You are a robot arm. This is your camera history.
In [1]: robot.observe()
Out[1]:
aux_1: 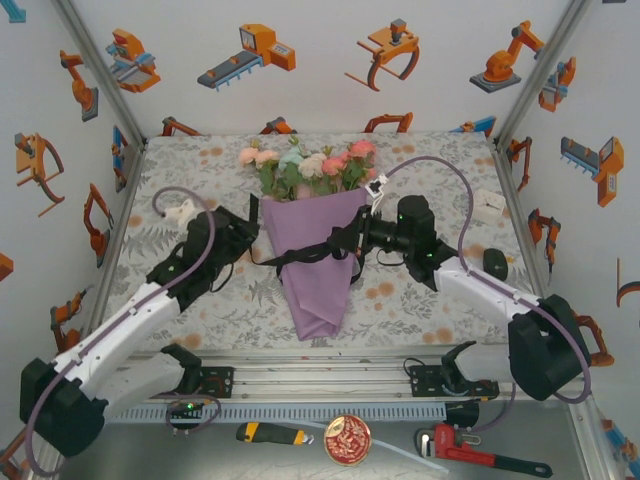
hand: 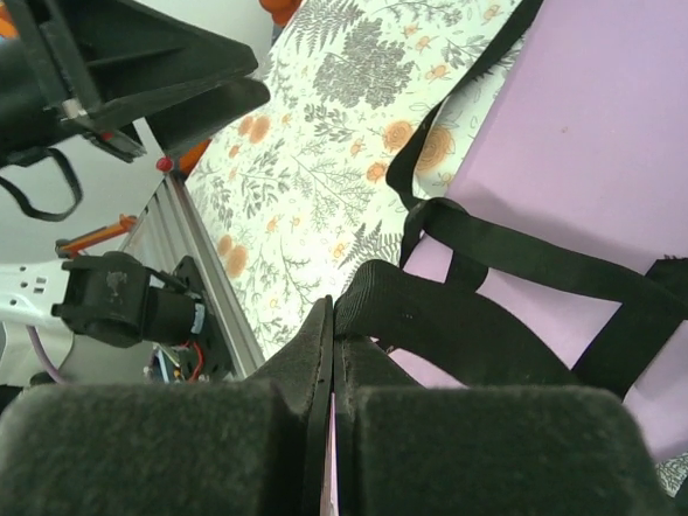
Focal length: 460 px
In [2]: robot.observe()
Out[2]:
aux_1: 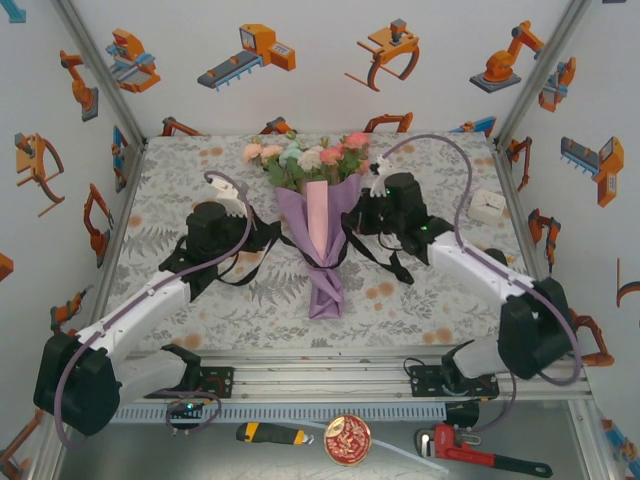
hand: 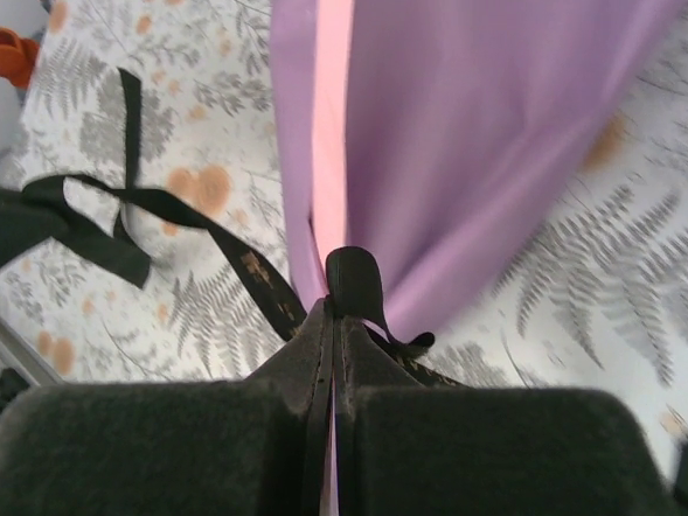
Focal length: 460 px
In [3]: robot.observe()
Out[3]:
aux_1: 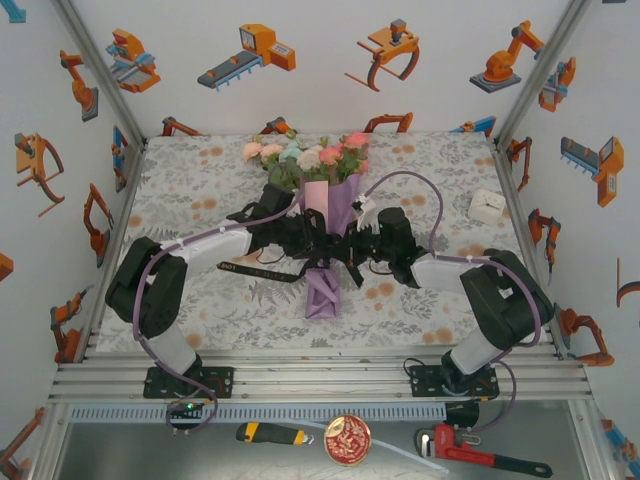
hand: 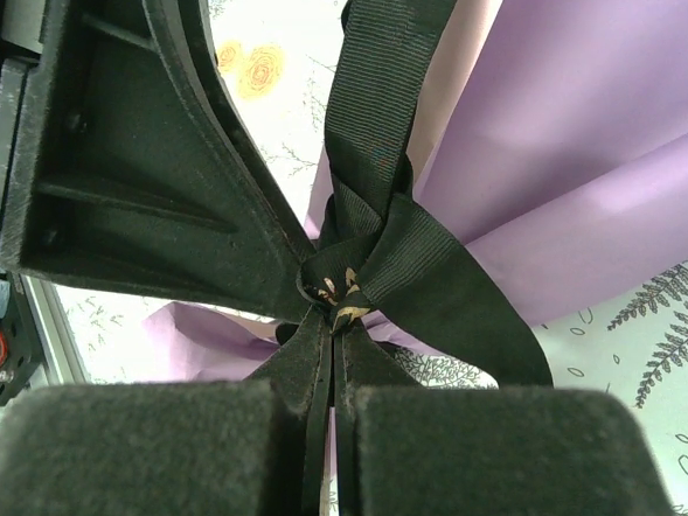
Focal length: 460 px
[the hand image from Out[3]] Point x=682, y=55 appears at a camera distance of 5 inches.
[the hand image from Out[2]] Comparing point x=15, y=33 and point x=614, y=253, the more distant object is point x=15, y=33.
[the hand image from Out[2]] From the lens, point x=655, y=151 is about 10 inches away.
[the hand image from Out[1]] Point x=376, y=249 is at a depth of 16 inches.
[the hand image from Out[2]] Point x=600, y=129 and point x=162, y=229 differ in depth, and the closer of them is point x=600, y=129.
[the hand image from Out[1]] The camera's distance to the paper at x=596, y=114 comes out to 11 inches.
